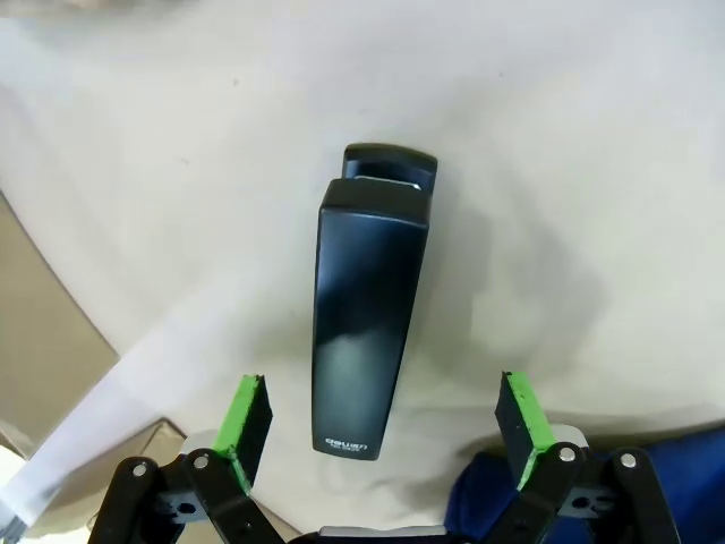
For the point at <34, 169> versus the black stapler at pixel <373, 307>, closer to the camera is the black stapler at pixel <373, 307>.
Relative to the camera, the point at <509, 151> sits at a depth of 13.6 cm.
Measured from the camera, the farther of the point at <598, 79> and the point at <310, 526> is the point at <310, 526>.
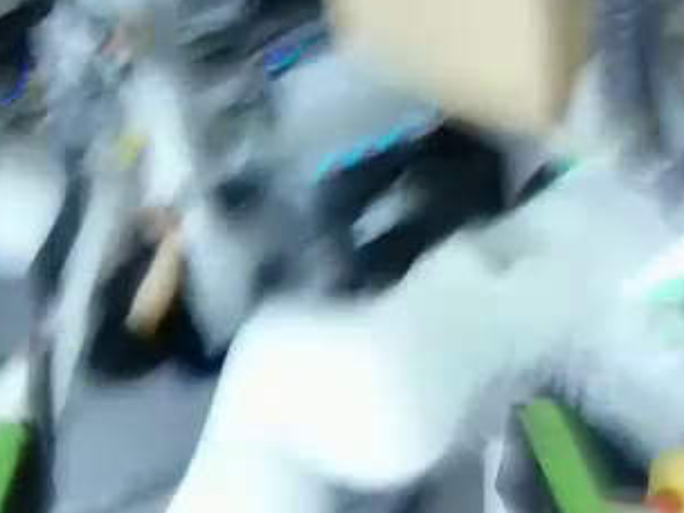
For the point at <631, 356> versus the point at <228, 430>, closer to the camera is the point at <228, 430>.
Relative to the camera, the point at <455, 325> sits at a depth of 57.4 cm.
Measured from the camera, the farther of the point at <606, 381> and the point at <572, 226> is the point at <606, 381>.
